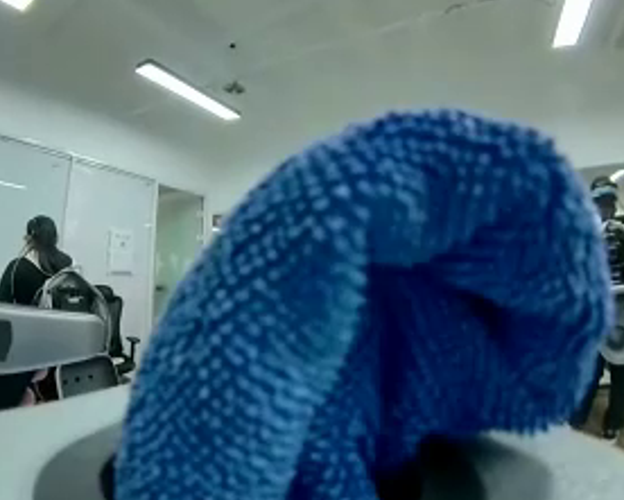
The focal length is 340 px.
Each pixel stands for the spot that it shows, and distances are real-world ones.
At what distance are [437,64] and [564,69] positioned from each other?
1.41 meters

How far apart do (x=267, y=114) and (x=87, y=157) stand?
2.42m

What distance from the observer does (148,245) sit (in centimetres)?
358.2

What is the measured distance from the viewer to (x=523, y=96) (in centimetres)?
315.5

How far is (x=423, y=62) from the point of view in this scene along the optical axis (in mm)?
3504

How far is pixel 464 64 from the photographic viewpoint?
11.006 feet

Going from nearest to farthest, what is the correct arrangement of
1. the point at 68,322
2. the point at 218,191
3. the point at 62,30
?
1. the point at 68,322
2. the point at 62,30
3. the point at 218,191

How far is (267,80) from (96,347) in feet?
13.89

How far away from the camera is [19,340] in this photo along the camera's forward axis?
5.54 inches

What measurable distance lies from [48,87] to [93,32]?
0.70 metres

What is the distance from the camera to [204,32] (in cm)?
282.6

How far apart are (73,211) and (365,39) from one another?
341.6 centimetres

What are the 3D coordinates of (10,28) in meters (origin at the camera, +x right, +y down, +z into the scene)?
(-2.653, -1.878, 1.905)

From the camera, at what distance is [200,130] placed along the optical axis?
14.032 ft

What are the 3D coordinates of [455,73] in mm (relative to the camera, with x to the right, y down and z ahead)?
(1668, -1918, 3406)

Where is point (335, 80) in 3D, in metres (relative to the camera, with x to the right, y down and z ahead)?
(0.334, -2.094, 3.910)

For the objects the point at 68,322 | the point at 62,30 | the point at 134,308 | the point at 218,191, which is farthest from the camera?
the point at 218,191

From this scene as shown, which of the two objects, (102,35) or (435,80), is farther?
(435,80)

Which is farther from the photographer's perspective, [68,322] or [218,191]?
[218,191]

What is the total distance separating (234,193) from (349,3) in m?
2.84

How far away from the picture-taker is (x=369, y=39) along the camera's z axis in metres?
3.09

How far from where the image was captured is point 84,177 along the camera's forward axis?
9.380ft
